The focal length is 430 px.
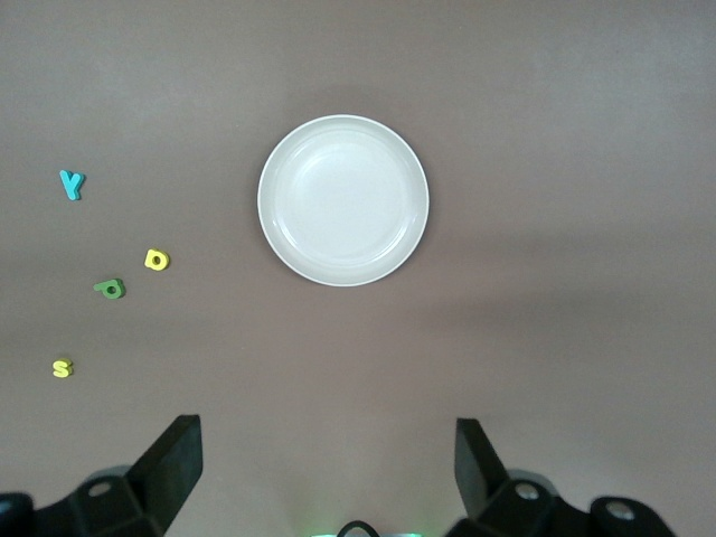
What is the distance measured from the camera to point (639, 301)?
561 millimetres

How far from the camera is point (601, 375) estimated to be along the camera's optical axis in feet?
1.932

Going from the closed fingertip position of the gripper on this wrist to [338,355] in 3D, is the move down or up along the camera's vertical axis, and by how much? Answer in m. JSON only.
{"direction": "down", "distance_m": 0.054}

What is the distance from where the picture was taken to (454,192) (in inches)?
20.60

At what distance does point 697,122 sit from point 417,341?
42.4cm

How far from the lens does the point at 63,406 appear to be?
1.957ft

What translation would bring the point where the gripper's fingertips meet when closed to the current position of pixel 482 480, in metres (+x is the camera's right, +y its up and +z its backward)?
(0.043, 0.004, 0.049)

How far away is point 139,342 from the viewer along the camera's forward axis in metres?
0.572

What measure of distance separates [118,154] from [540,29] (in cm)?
50.6

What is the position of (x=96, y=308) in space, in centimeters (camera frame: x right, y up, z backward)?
(-34.3, -4.9, -55.9)

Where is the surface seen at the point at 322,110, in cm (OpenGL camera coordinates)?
(-4.4, 18.4, -49.7)

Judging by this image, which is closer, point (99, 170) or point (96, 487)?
point (96, 487)

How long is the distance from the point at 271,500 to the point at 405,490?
20.1cm

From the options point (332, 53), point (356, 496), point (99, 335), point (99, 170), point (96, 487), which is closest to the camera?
point (96, 487)

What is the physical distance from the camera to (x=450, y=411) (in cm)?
60.2

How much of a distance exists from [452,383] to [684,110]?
0.434m

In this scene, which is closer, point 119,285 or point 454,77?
point 454,77

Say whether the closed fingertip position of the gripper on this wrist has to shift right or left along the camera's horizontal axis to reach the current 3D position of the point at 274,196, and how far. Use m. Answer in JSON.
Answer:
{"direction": "left", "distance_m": 0.090}

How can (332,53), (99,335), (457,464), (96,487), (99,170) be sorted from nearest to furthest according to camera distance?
1. (96,487)
2. (457,464)
3. (332,53)
4. (99,170)
5. (99,335)

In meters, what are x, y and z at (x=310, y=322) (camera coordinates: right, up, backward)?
(-0.066, -0.069, -0.566)

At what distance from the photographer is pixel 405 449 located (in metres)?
0.619

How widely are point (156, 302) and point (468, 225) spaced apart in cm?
41.0

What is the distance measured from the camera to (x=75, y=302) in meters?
0.556

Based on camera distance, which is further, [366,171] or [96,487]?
[366,171]

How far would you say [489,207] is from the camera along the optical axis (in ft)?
1.733

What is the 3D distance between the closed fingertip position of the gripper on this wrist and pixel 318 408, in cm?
45.9

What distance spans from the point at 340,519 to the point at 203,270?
1.404 feet
